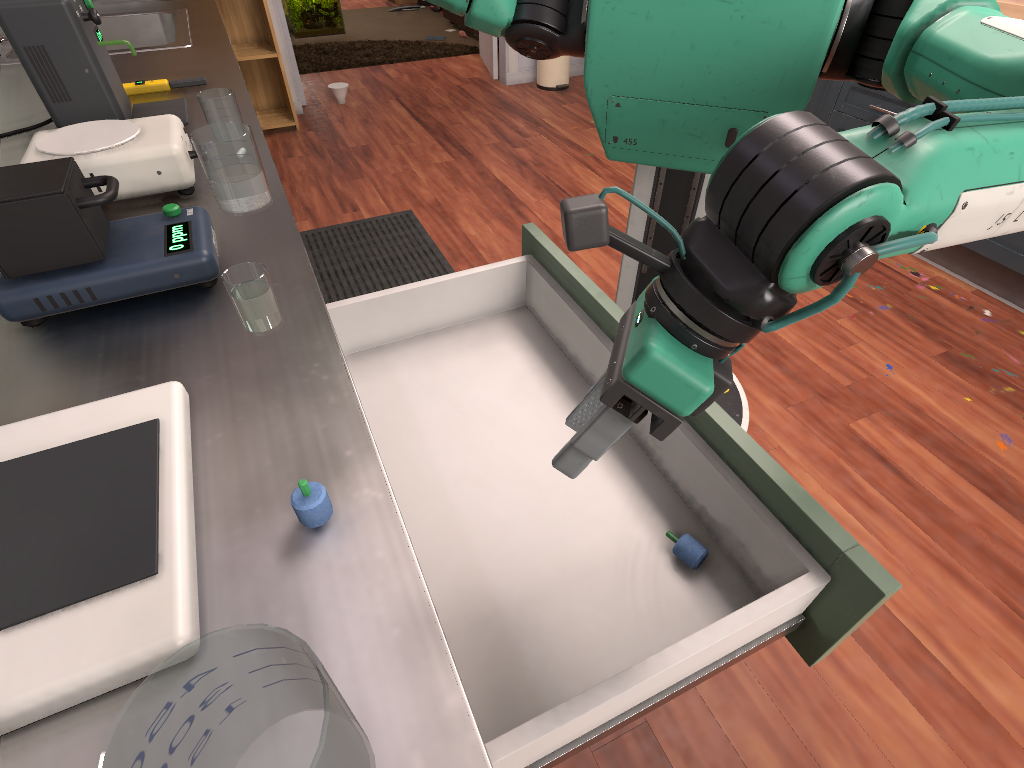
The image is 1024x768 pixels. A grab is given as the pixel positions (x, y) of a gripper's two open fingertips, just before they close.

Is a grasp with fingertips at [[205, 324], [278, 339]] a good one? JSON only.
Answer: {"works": false, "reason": "slips"}

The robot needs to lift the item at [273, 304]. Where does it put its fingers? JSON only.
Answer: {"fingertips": [[229, 322], [290, 305]]}

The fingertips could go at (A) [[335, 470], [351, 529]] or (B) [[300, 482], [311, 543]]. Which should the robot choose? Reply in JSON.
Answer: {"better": "B", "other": "slips"}

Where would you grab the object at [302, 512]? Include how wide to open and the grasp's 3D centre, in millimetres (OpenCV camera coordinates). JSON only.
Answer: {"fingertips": [[281, 525], [344, 494]], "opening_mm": 45, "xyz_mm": [-139, 88, 382]}

